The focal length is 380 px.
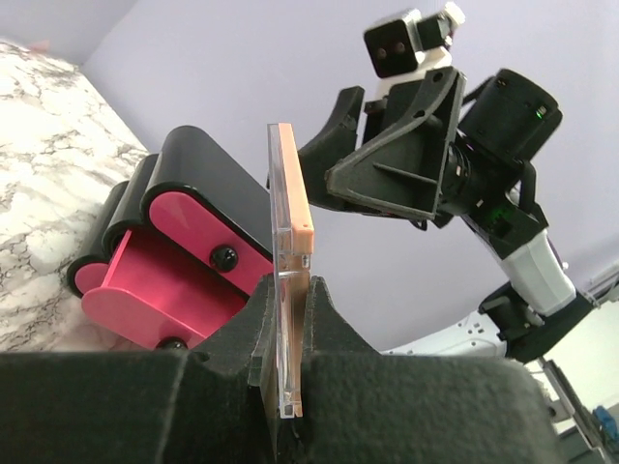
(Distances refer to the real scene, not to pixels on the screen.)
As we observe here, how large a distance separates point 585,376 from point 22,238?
9.719 ft

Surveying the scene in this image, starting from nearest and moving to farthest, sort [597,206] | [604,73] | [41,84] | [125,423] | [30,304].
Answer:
[125,423]
[30,304]
[41,84]
[604,73]
[597,206]

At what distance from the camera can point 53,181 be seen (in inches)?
19.59

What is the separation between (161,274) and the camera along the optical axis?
42.9 cm

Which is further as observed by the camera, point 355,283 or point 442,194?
point 355,283

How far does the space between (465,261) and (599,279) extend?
25.7 cm

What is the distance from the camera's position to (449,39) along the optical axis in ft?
0.957

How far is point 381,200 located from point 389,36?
0.485 feet

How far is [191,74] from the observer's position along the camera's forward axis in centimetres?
78.2

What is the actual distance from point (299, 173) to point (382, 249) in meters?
0.687

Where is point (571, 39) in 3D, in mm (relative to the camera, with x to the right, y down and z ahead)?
(461, -353, 669)

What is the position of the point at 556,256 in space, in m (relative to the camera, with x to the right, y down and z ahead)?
(0.290, 0.024, 0.446)

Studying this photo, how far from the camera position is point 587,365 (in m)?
2.352

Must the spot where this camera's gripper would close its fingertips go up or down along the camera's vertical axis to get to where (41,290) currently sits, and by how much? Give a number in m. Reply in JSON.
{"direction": "down", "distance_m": 0.036}

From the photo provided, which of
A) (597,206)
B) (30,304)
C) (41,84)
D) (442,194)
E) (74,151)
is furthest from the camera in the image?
(597,206)

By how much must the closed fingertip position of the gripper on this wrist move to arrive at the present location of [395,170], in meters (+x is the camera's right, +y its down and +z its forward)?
(0.058, -0.060, 0.085)

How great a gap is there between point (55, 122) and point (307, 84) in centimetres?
44.8

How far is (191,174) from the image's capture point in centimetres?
39.3

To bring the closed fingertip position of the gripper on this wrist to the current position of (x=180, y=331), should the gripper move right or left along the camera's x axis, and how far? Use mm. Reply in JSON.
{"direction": "left", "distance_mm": 116}

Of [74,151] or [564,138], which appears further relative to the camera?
[564,138]

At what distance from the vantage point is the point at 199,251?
40.7cm

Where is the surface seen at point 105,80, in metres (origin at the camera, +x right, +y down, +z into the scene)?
(-0.443, -0.334, 0.803)

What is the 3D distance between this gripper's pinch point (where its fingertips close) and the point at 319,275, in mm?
694

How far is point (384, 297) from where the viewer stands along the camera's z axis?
0.835 m

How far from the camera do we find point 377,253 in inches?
32.17

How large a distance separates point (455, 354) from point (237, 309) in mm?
303

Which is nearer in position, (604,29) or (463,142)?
(463,142)
